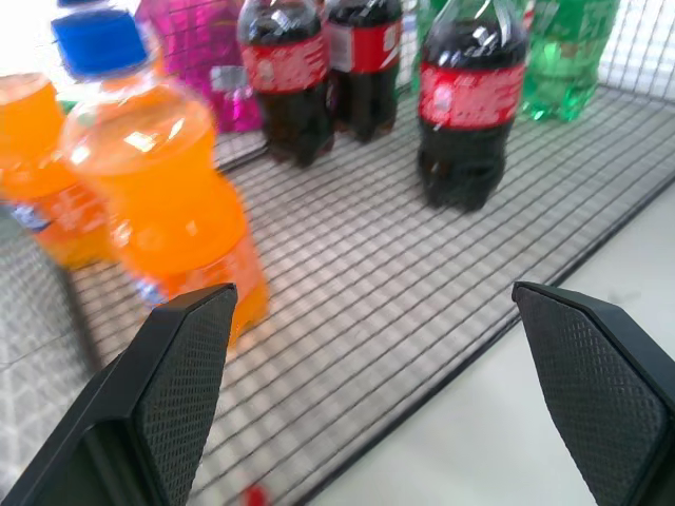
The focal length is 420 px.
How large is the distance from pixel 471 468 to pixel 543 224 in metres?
0.17

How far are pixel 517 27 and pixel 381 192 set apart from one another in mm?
137

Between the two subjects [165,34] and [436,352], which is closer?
[436,352]

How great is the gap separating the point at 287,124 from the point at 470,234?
15.9 centimetres

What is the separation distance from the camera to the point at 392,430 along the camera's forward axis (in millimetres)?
187

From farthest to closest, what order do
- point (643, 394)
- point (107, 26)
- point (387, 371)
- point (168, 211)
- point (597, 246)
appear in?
point (597, 246) → point (387, 371) → point (168, 211) → point (107, 26) → point (643, 394)

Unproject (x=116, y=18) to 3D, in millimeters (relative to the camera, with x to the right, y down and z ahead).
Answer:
(-72, -78, 135)

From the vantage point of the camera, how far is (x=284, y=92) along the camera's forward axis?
29.9 centimetres

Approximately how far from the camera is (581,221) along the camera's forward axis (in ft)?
0.89

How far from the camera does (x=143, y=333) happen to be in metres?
0.07

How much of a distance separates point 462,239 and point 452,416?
122 mm

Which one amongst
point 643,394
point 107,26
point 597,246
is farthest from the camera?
point 597,246

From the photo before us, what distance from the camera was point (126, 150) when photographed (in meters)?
0.15

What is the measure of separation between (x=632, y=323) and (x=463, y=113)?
19.2 centimetres

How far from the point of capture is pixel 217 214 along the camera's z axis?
18.4cm

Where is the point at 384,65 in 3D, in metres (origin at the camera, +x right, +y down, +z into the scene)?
(0.037, -0.146, 0.320)

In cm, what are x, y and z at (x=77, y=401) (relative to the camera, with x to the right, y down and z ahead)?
(-3.8, 2.2, 6.1)

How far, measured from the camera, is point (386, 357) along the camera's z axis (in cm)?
21.5

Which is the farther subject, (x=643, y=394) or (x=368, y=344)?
(x=368, y=344)

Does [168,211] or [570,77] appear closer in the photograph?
[168,211]

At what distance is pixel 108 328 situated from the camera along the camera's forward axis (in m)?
0.25

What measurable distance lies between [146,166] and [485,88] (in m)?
0.18

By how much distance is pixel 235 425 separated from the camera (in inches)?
7.79
